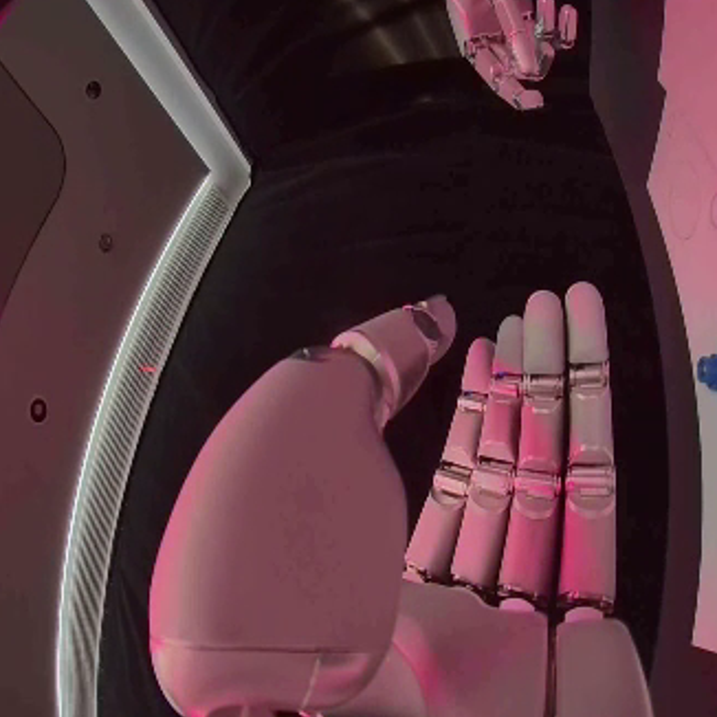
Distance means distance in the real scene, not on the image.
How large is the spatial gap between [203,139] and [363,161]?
3.313 ft

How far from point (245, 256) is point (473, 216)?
97.0cm

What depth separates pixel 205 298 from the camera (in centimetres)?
131.8

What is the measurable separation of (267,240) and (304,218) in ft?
0.629

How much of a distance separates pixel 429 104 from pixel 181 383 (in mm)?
1470

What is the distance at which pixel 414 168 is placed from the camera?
3.429 ft

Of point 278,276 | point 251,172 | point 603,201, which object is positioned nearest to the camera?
point 603,201

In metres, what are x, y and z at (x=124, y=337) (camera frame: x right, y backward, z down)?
(-1.058, -1.129, -0.108)

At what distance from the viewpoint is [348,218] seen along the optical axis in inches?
42.60

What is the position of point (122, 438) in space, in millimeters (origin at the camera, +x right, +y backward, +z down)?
(-1066, -1086, 247)

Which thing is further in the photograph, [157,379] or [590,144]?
[157,379]

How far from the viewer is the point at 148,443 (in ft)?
3.761

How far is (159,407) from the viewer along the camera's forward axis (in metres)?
1.195

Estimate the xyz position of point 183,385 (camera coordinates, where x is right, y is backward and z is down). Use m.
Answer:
(-0.745, -1.156, 0.074)

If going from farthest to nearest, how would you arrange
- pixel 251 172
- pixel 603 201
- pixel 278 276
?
pixel 251 172, pixel 278 276, pixel 603 201

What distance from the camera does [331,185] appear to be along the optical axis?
122.0 centimetres

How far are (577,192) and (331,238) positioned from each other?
845mm

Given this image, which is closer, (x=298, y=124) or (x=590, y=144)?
(x=590, y=144)

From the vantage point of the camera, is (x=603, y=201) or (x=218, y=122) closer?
(x=603, y=201)

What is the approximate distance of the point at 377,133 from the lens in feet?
4.084

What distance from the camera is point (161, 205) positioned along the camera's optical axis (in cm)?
128.0

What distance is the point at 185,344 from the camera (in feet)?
4.130

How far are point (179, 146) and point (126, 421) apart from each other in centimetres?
116.1
